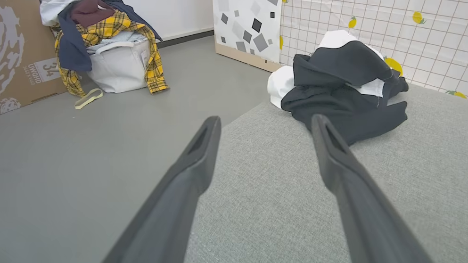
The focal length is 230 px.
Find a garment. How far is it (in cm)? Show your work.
Pixel: (91, 10)
Edge pixels: (72, 19), (105, 3)
Apparent size = sqrt((105 - 72)**2 + (19 - 3)**2) = 37 px
True size ~ 15.1 cm
Depth = focal length * true size / apparent size = 230 * 15.1 / 37 = 93.9 cm
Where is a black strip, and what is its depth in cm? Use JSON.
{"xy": [195, 36], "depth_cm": 187.8}
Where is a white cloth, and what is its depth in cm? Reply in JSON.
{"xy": [53, 7], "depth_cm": 94.2}
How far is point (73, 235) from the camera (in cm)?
56.2
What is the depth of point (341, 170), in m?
0.08
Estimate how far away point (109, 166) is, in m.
0.76
